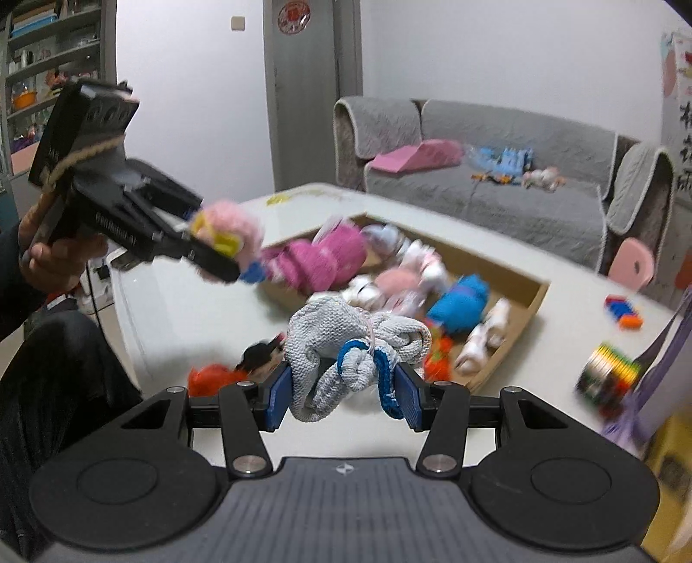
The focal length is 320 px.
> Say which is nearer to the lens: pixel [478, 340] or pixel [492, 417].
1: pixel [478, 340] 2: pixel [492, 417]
2
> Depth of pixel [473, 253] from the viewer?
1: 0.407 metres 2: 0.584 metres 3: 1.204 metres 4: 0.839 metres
1
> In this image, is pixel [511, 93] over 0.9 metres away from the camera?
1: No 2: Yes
2
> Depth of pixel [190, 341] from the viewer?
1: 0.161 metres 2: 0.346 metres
2
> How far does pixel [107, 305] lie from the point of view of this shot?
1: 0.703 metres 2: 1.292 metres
2
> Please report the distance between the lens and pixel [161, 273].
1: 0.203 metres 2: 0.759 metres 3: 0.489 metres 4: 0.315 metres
3
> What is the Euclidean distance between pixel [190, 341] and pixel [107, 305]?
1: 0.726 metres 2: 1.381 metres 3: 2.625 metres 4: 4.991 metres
2
